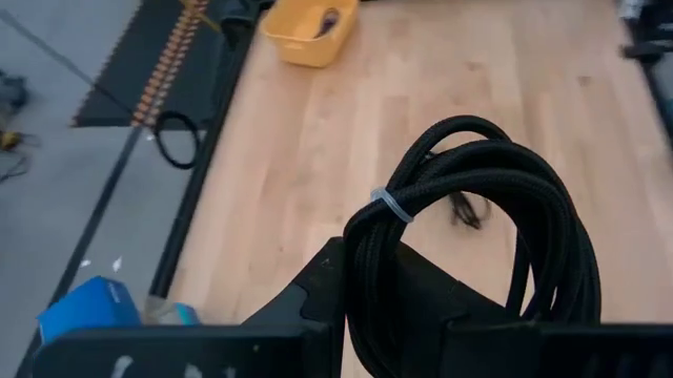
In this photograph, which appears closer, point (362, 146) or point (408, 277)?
point (408, 277)

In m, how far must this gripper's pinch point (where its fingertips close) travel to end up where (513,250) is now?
0.416

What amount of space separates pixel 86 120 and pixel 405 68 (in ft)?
6.886

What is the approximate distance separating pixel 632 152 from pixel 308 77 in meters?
0.544

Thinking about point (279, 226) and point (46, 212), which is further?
point (46, 212)

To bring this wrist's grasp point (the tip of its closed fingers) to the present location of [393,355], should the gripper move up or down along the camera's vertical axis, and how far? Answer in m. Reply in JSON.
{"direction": "down", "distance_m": 0.025}

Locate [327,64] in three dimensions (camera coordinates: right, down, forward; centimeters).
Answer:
(-2.3, -25.2, 67.2)

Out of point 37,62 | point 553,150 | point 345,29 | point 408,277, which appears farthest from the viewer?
point 37,62

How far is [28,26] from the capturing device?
255.9 cm

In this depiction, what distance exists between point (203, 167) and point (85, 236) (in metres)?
1.426

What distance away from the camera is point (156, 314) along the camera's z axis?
41.6cm

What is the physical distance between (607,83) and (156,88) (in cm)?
212.1

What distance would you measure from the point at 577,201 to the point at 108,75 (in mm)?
2527

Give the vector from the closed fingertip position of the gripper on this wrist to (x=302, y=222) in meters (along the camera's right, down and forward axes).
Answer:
(-0.067, 0.028, 0.420)

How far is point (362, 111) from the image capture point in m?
0.607

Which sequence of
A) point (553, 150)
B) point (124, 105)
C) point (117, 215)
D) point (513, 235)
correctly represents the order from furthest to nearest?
point (124, 105) > point (117, 215) > point (553, 150) > point (513, 235)

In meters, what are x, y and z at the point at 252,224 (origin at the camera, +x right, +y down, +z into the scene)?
(-0.137, 0.051, 0.543)

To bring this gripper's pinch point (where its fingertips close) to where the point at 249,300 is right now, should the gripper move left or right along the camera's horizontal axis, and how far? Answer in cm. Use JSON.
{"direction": "left", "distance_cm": 13.8}

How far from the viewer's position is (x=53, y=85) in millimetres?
2184

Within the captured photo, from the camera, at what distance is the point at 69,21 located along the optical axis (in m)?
2.494

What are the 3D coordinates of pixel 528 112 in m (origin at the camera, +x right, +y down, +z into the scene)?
(0.306, -0.128, 0.546)

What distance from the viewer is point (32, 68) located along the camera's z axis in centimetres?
231.4

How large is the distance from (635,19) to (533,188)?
751 millimetres

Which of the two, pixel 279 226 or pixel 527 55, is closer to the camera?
pixel 279 226

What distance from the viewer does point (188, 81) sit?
1.952 metres

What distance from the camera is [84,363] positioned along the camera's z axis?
0.036 m

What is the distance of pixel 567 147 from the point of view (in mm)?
507
